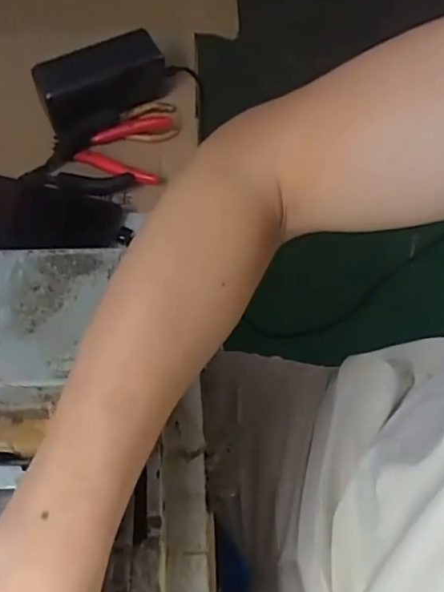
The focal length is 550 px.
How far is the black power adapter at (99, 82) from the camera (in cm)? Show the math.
Edges: (41, 105), (164, 57)
True size ≈ 13.8 cm
Apparent size = √((164 − 41)² + (105 − 57)²) = 132 px
Distance = focal length × true size ÷ apparent size = 550 × 13.8 ÷ 132 = 57.5 cm
